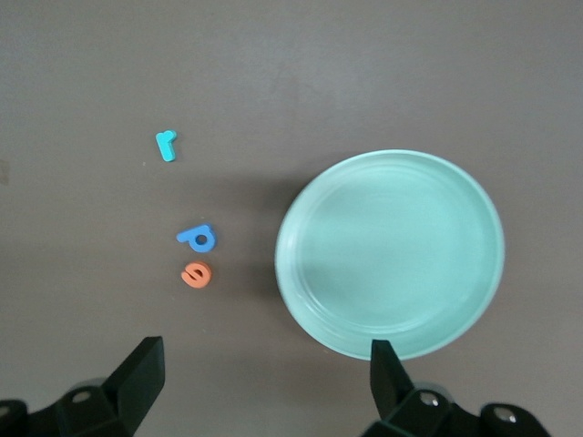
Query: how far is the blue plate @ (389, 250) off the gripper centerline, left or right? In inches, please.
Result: I'd say 4.0 inches to the right.
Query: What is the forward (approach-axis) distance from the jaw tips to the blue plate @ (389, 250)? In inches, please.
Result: I'd say 6.7 inches.
